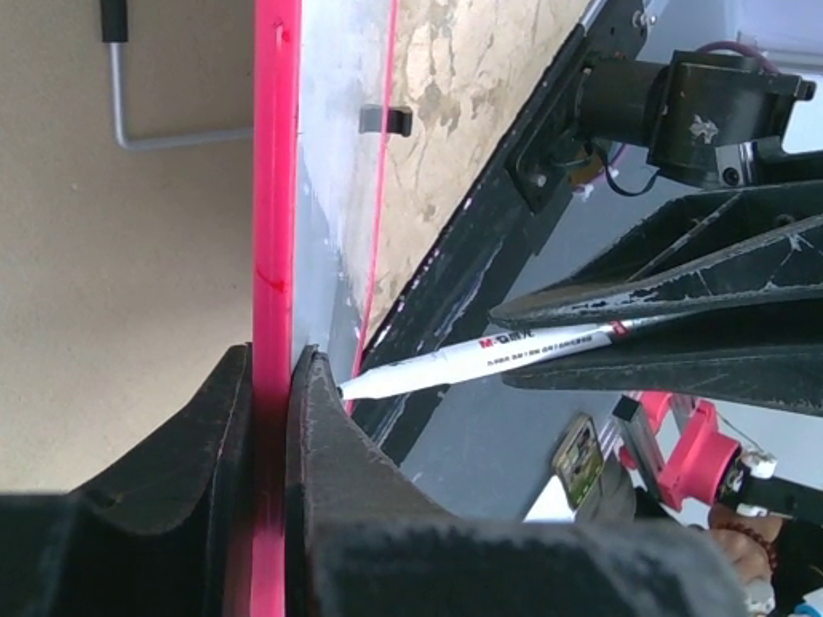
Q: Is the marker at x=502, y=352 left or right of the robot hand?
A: For the marker at x=502, y=352, it's right.
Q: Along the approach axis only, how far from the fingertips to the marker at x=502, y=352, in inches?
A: The marker at x=502, y=352: 0.8 in.
